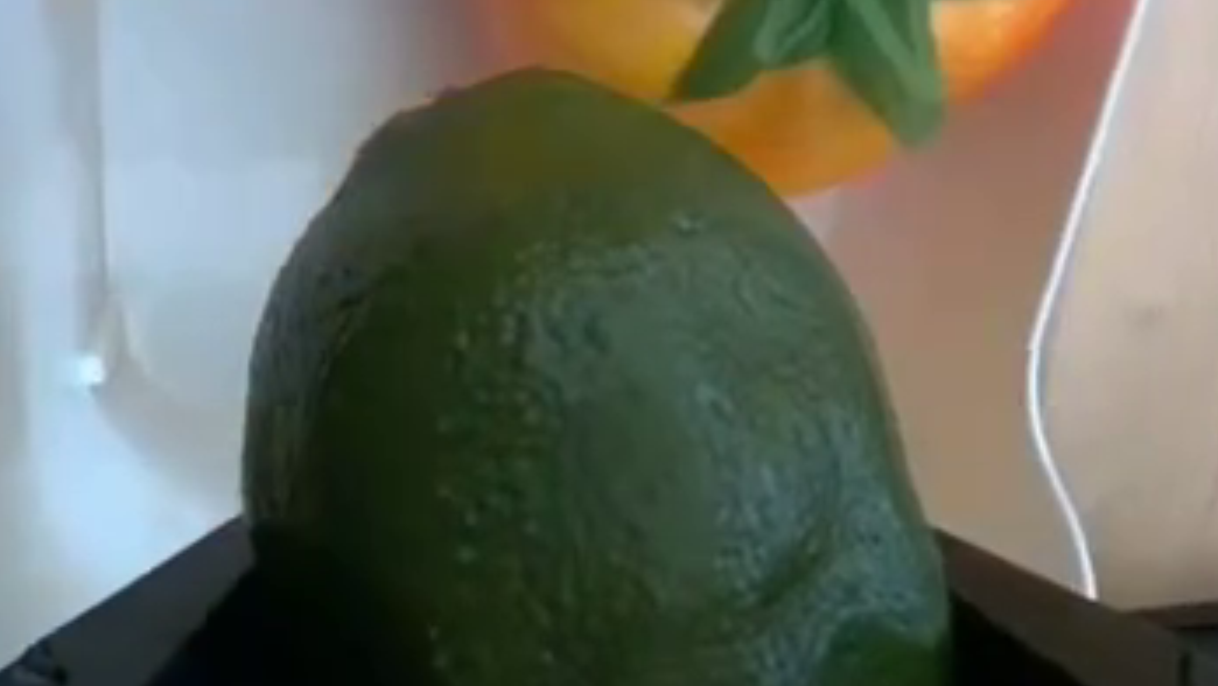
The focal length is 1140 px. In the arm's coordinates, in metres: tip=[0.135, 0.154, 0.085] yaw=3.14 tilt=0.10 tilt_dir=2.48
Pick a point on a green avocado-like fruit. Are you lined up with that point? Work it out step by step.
Green avocado-like fruit: pixel (600, 551)
Spot straight below the gripper: (588, 559)
Gap right in the picture ≈ -0.005 m
Gap up in the picture ≈ 0.021 m
Picture right, in the arm's axes = (cos(yaw), sin(yaw)) = (cos(3.14), sin(3.14)) = (-1.000, 0.002)
Picture up, in the arm's axes = (-sin(yaw), cos(yaw)) = (-0.002, -1.000)
Move = gap right * picture right + gap up * picture up = -0.005 * (-1.000, 0.002) + 0.021 * (-0.002, -1.000) = (0.005, -0.021) m
Goal = tip + move = (0.135, 0.154) + (0.005, -0.021) = (0.140, 0.133) m
Length of the move = sqrt(0.005^2 + (-0.021)^2) = 0.022 m
Lined up (within 0.02 m)? 0.022 >= 0.02, so no
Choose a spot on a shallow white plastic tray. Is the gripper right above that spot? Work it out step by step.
Shallow white plastic tray: pixel (155, 12)
Spot straight below the gripper: (588, 559)
Gap right in the picture ≈ -0.052 m
Gap up in the picture ≈ 0.040 m
Picture right, in the arm's axes = (cos(yaw), sin(yaw)) = (cos(3.14), sin(3.14)) = (-1.000, 0.002)
Picture up, in the arm's axes = (-sin(yaw), cos(yaw)) = (-0.002, -1.000)
Move = gap right * picture right + gap up * picture up = -0.052 * (-1.000, 0.002) + 0.040 * (-0.002, -1.000) = (0.052, -0.040) m
Goal = tip + move = (0.135, 0.154) + (0.052, -0.040) = (0.187, 0.114) m
Length of the move = sqrt(0.052^2 + (-0.040)^2) = 0.066 m
Lined up (within 0.02 m)? 0.066 >= 0.02, so no
